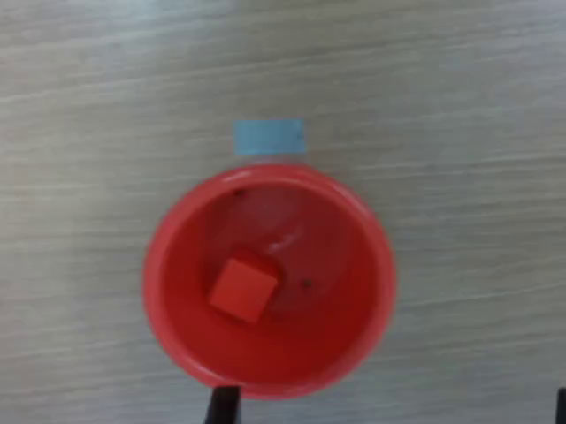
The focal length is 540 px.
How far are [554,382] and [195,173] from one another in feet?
0.733

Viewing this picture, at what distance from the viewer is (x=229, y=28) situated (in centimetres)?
24.9

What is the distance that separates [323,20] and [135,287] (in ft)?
0.532

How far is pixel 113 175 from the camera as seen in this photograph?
0.267m

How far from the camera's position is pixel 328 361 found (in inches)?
8.53

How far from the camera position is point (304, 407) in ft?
0.991

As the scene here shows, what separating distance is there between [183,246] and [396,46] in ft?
0.437

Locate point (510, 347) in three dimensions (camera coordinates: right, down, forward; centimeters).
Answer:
(12.2, 7.2, 29.2)

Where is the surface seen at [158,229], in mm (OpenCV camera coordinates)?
(-46, 6, 200)

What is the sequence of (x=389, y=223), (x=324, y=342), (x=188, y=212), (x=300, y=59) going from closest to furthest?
(x=188, y=212) < (x=324, y=342) < (x=300, y=59) < (x=389, y=223)

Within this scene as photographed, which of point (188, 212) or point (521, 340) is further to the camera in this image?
point (521, 340)

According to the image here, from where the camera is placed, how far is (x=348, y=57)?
252 mm

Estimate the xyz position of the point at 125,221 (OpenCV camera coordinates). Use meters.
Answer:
(-0.079, 0.004, 0.273)

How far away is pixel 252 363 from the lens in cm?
22.8

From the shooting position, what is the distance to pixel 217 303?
0.248 m

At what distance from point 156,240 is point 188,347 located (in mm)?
47

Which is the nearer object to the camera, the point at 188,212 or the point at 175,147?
the point at 188,212

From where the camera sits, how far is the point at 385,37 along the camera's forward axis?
25.0 cm

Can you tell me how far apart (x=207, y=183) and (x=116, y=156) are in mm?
90

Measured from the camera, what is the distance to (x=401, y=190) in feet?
0.882

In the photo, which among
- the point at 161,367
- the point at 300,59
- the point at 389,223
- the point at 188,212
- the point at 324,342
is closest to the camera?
the point at 188,212

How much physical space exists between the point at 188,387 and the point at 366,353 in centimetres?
12.8
